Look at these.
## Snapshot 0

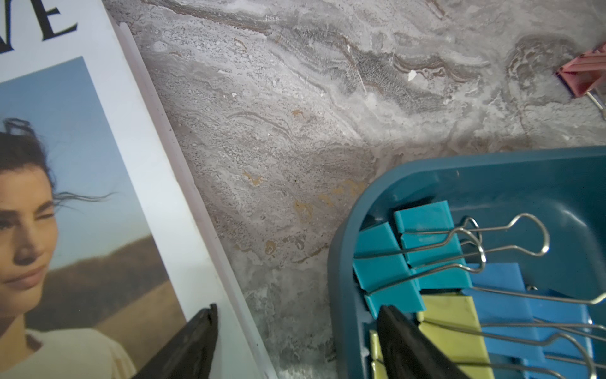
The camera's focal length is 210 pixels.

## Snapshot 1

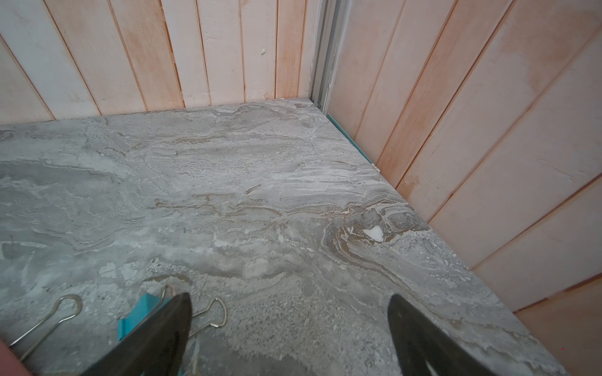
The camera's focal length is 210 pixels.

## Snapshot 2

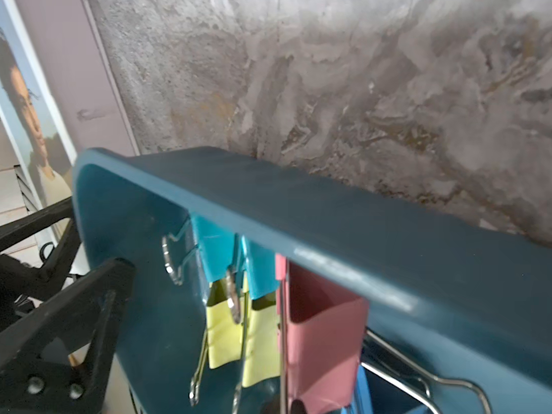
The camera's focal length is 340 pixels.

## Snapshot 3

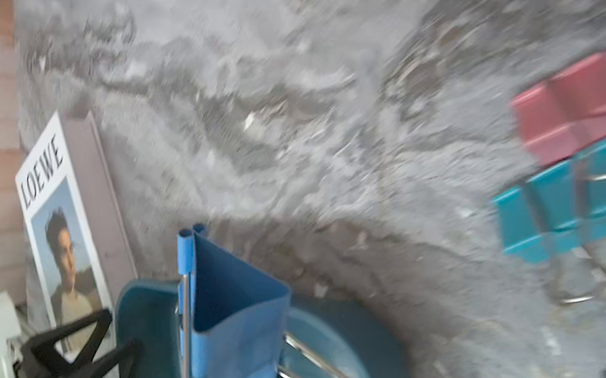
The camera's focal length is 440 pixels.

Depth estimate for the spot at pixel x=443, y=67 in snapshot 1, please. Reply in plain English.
Measured from the camera, the spot at pixel x=443, y=67 in snapshot 1 is 248 millimeters away.
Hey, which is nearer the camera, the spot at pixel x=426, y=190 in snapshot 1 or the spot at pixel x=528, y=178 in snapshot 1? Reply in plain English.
Of the spot at pixel x=528, y=178 in snapshot 1 and the spot at pixel x=426, y=190 in snapshot 1, the one nearer the lens is the spot at pixel x=528, y=178 in snapshot 1.
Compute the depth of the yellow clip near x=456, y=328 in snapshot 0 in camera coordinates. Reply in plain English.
The camera sees the yellow clip near x=456, y=328 in snapshot 0 at a depth of 122 millimeters.
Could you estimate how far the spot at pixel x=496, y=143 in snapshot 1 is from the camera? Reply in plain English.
From the lens, the spot at pixel x=496, y=143 in snapshot 1 is about 213 millimeters away.
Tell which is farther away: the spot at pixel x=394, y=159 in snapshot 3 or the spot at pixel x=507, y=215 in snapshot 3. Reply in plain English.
Checking the spot at pixel x=394, y=159 in snapshot 3 against the spot at pixel x=507, y=215 in snapshot 3, the farther from the camera turns out to be the spot at pixel x=394, y=159 in snapshot 3.
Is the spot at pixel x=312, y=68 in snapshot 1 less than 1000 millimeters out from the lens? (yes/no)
yes
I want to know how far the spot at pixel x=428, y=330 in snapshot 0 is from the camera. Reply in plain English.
Along the camera's viewing axis, the spot at pixel x=428, y=330 in snapshot 0 is 130 millimeters out.
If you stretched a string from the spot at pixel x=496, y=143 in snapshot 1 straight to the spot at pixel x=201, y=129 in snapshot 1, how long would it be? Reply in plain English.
The direct distance between the spot at pixel x=496, y=143 in snapshot 1 and the spot at pixel x=201, y=129 in snapshot 1 works out to 379 millimeters.
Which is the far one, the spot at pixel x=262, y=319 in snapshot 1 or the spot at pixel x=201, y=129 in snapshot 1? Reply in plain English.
Of the spot at pixel x=262, y=319 in snapshot 1 and the spot at pixel x=201, y=129 in snapshot 1, the one farther from the camera is the spot at pixel x=201, y=129 in snapshot 1.
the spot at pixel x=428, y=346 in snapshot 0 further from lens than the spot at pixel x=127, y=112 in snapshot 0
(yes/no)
no
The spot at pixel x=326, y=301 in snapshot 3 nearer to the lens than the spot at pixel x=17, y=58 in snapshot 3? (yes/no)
yes
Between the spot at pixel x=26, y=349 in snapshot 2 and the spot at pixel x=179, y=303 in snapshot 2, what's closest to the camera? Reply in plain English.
Depth-wise, of the spot at pixel x=26, y=349 in snapshot 2 and the spot at pixel x=179, y=303 in snapshot 2, the nearer is the spot at pixel x=26, y=349 in snapshot 2.
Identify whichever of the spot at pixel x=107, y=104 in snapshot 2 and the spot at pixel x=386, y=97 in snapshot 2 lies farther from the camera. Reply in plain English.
Of the spot at pixel x=107, y=104 in snapshot 2 and the spot at pixel x=386, y=97 in snapshot 2, the more distant from the viewpoint is the spot at pixel x=107, y=104 in snapshot 2.
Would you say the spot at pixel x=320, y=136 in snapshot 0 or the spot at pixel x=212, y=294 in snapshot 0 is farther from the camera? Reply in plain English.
Seen from the camera, of the spot at pixel x=320, y=136 in snapshot 0 and the spot at pixel x=212, y=294 in snapshot 0 the further one is the spot at pixel x=320, y=136 in snapshot 0.
